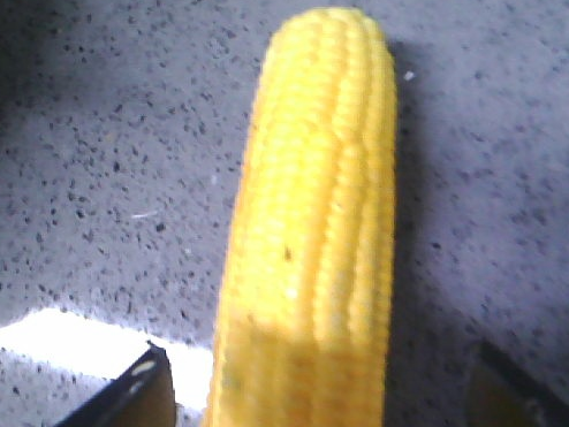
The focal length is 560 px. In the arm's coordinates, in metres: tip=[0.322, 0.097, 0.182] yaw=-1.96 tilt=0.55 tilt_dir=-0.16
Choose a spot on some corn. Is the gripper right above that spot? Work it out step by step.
Corn: pixel (308, 267)
Where the gripper would land: (332, 375)
Error right in the image ≈ -0.004 m
Error up in the image ≈ 0.026 m
Image right, in the arm's axes = (cos(yaw), sin(yaw)) = (cos(-1.96), sin(-1.96)) = (-0.379, -0.925)
Image up, in the arm's axes = (-sin(yaw), cos(yaw)) = (0.925, -0.379)
Move = error right × image right + error up × image up = -0.004 × (-0.379, -0.925) + 0.026 × (0.925, -0.379) = (0.026, -0.006) m
Target = tip + move = (0.322, 0.097) + (0.026, -0.006) = (0.348, 0.091) m
Length of the move = √(0.026² + (-0.006)²) = 0.027 m
Lined up (within 0.02 m)? 0.027 ≥ 0.02, so no
